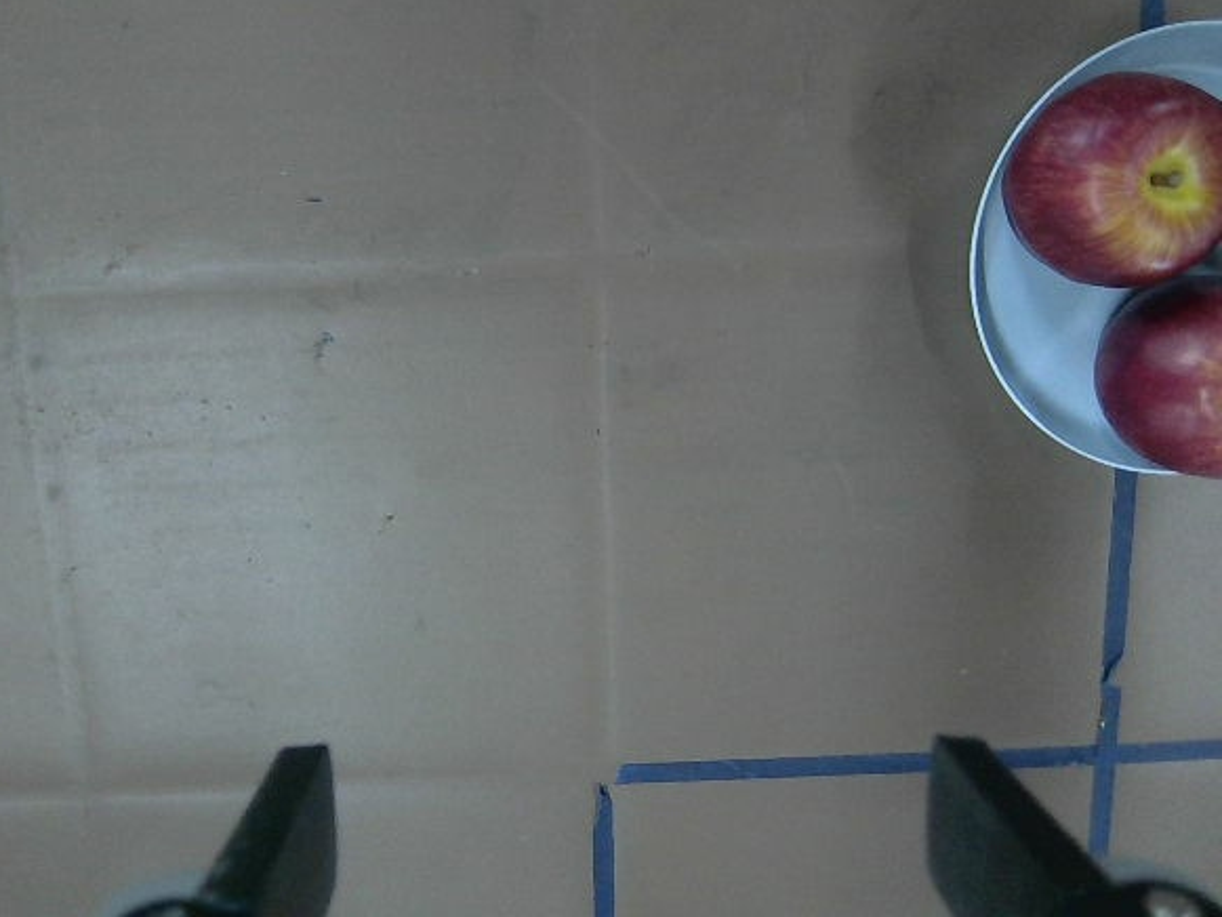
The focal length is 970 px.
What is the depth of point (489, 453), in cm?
42.9
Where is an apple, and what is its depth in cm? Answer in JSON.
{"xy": [1111, 181], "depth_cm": 34.4}
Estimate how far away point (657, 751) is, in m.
0.452
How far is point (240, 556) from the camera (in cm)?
43.6
